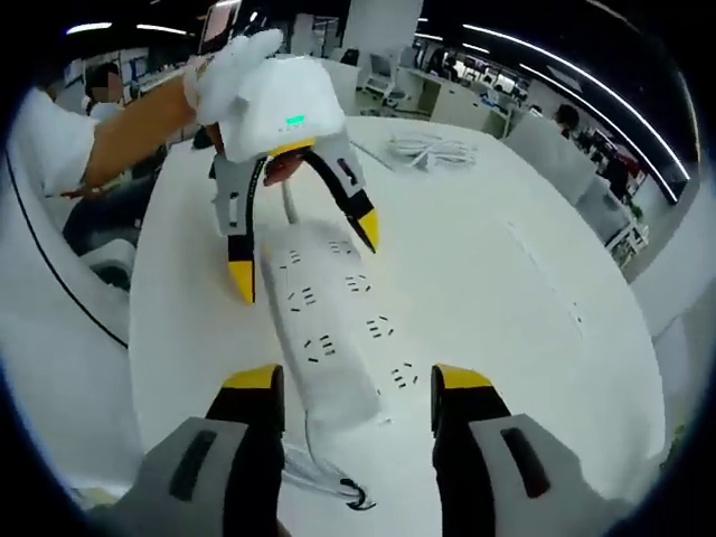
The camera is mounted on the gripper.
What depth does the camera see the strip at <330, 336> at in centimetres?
The camera is 18.6 cm from the strip at <330, 336>.
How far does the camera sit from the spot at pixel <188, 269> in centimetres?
I'd say 21.6 cm.
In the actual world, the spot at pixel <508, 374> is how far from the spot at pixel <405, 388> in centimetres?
Roughly 12.7 cm.
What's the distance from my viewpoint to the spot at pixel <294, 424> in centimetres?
It's roughly 15.2 cm from the lens.
